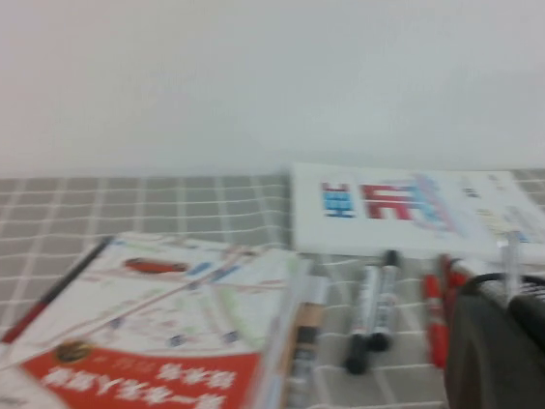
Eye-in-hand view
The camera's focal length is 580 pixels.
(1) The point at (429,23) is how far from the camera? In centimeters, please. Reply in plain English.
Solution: In this image, the depth of the point at (429,23) is roughly 74.5 centimeters.
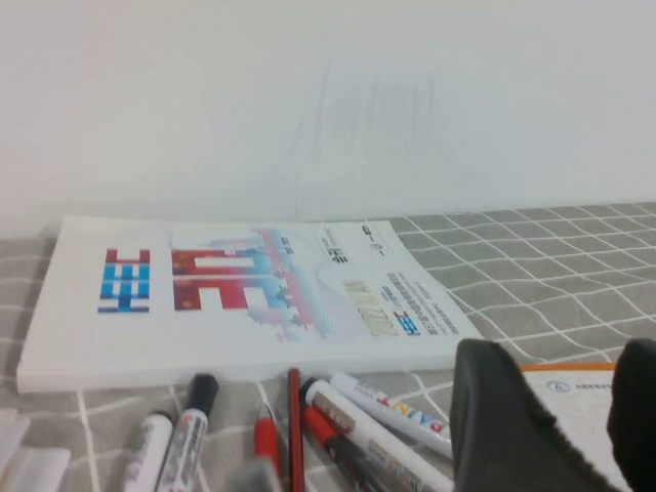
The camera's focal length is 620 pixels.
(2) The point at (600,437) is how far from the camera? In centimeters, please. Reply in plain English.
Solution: In this image, the depth of the point at (600,437) is roughly 10.4 centimeters.
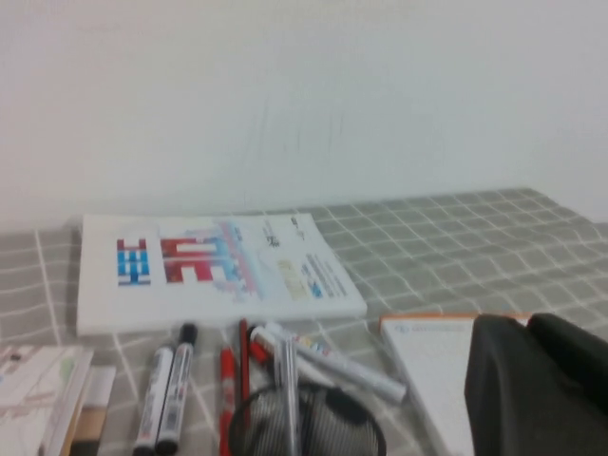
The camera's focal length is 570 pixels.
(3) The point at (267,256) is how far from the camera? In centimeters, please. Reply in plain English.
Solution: In this image, the depth of the point at (267,256) is roughly 68.6 centimeters.
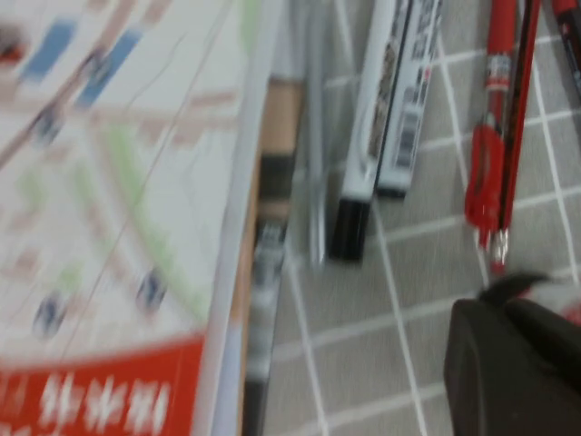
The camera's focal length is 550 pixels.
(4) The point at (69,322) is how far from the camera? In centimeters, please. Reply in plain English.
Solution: In this image, the depth of the point at (69,322) is roughly 21.9 centimeters.
